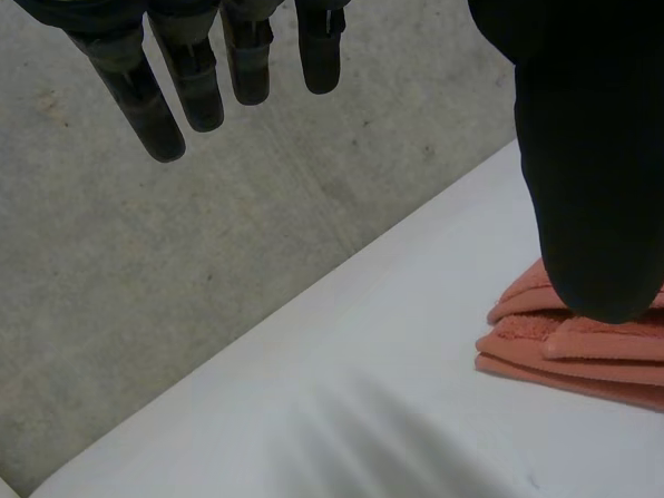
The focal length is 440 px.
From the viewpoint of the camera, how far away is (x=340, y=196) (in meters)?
0.708

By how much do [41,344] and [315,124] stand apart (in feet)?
1.630

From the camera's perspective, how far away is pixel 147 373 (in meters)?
0.619

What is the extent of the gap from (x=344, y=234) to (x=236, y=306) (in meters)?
0.205

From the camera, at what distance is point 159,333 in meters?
0.623

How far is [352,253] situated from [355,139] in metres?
0.185

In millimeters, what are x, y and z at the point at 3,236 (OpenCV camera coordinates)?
(-420, -16, 558)

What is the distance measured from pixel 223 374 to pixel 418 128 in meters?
0.505

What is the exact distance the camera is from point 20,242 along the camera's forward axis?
0.564 m

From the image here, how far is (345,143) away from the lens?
2.326 feet

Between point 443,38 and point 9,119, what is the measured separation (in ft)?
2.199

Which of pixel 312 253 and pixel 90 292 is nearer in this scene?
pixel 90 292

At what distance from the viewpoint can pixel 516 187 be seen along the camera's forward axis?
21.83 inches

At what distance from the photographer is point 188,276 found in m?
0.634

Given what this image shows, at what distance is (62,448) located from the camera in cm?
58.6

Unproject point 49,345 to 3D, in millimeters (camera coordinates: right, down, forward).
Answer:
(-376, 129, 578)

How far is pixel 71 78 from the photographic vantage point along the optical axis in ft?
1.898

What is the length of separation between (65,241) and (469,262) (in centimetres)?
51.4

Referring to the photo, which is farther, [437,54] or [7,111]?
[437,54]

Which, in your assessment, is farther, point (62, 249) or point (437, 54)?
point (437, 54)

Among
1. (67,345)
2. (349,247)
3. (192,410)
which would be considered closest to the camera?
(192,410)

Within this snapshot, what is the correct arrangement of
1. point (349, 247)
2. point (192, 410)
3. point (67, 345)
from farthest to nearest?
point (349, 247) > point (67, 345) > point (192, 410)

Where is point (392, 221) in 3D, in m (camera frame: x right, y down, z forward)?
(0.102, -0.047, 0.739)
